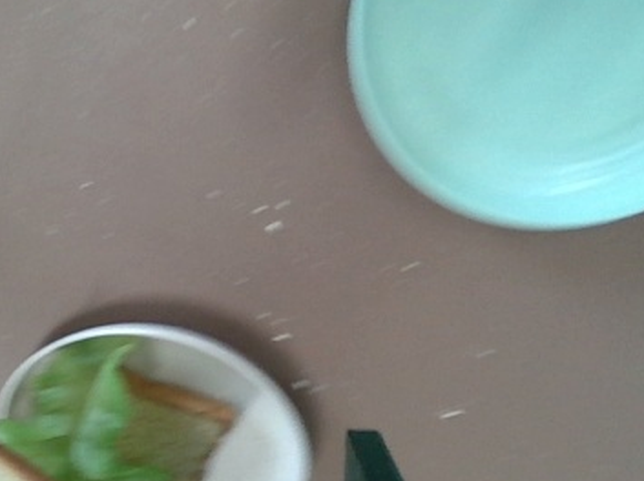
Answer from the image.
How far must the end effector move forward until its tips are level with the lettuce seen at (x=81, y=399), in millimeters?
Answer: 255 millimeters
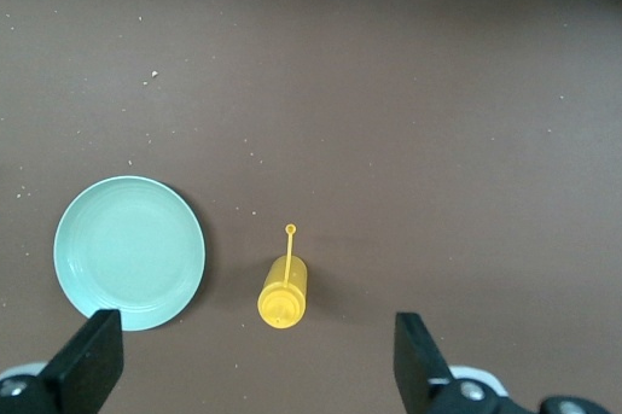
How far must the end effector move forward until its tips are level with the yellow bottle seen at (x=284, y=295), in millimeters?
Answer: 287 millimeters
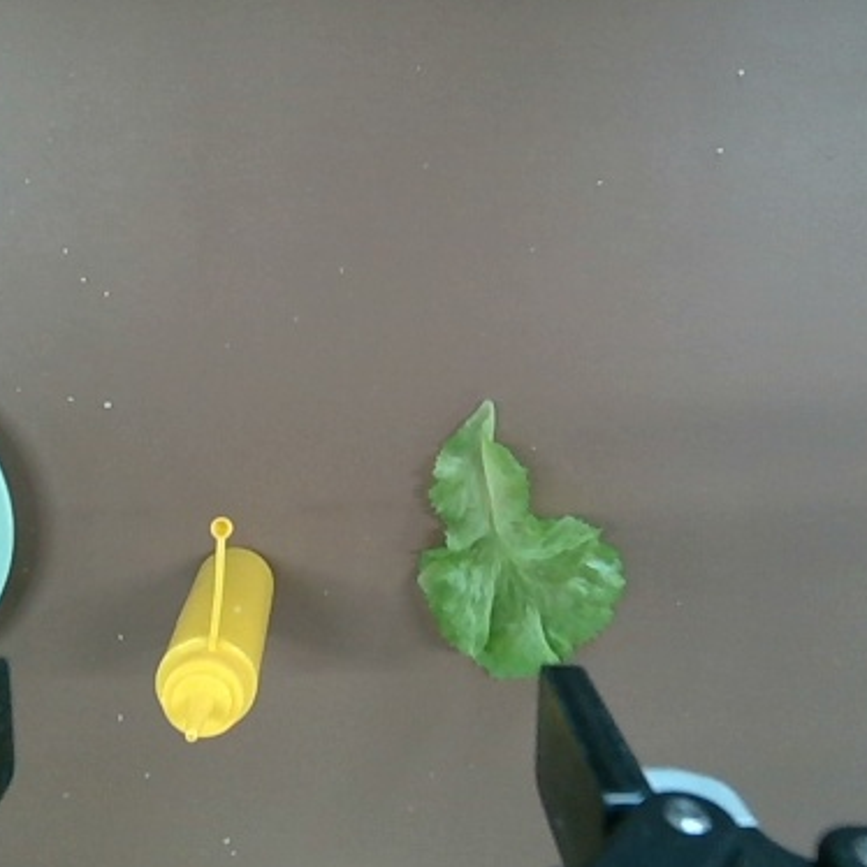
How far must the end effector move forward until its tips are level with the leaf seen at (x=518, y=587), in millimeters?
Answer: 371 millimeters
